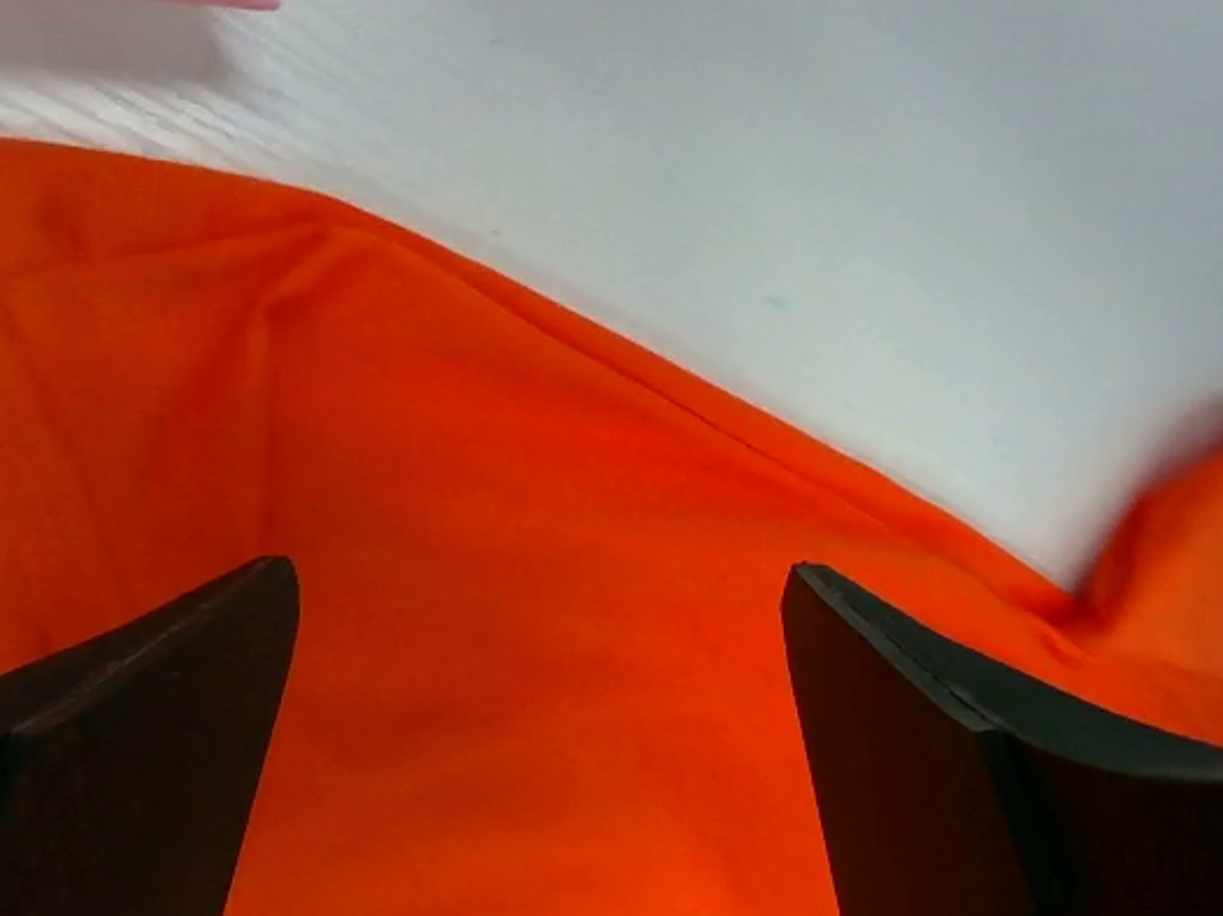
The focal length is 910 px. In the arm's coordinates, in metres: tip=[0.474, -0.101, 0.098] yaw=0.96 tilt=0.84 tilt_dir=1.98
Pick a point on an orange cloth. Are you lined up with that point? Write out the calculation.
Orange cloth: at (126, 380)
Where the gripper would land if lowered straight down: (403, 504)
Error right in the picture ≈ -0.054 m
Error up in the picture ≈ 0.030 m
Picture right, in the arm's axes = (cos(yaw), sin(yaw)) = (cos(0.96), sin(0.96)) = (0.574, 0.819)
Picture up, in the arm's axes = (-sin(yaw), cos(yaw)) = (-0.819, 0.574)
Move = error right * picture right + error up * picture up = -0.054 * (0.574, 0.819) + 0.030 * (-0.819, 0.574) = (-0.056, -0.027) m
New position = tip + move = (0.474, -0.101) + (-0.056, -0.027) = (0.418, -0.128) m
Length of the move = sqrt((-0.056)^2 + (-0.027)^2) = 0.062 m
Lined up (within 0.02 m)? 0.062 >= 0.02, so no
